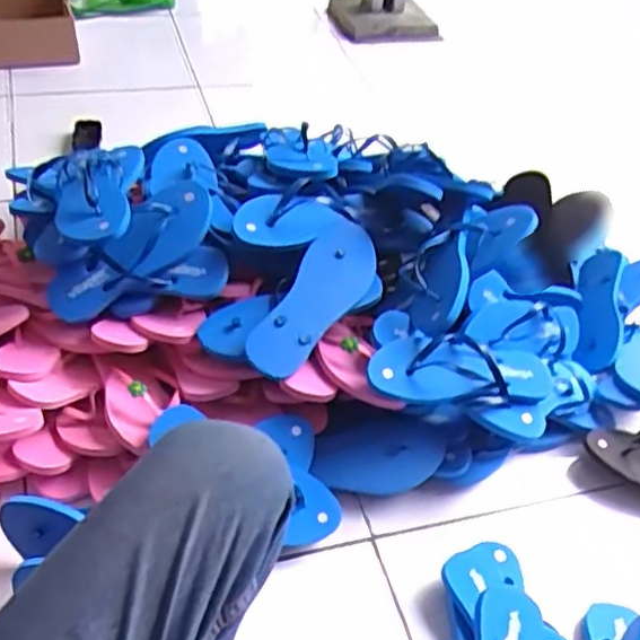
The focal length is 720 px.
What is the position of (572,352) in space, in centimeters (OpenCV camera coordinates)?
(37.4, 4.9, 105.7)

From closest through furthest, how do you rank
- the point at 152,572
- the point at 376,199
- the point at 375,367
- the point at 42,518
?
the point at 152,572 < the point at 42,518 < the point at 375,367 < the point at 376,199

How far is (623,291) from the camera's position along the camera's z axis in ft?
3.65

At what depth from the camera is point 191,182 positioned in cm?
95.5

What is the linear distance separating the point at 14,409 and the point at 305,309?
0.36 m

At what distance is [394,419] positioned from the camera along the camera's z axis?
90.8 centimetres

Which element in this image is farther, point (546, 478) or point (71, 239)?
point (546, 478)

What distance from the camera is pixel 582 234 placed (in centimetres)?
119.1

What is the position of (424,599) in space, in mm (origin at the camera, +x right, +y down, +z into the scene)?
(122, 323, 801)

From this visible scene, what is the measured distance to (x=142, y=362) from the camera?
896mm

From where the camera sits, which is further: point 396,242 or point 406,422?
point 396,242

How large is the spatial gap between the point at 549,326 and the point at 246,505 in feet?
2.21

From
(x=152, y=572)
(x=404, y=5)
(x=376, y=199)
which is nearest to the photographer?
(x=152, y=572)

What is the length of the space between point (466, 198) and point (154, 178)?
417 mm

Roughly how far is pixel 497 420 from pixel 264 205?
0.40m

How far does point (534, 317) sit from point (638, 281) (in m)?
0.26

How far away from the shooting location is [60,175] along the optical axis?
0.98 metres

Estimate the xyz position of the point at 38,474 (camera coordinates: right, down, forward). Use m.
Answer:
(-0.329, 0.181, 0.828)

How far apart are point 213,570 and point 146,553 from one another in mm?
45

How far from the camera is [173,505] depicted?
43.1 centimetres

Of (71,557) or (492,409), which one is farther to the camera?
(492,409)

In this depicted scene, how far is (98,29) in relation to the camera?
1692mm

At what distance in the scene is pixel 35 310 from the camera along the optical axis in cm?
92.0
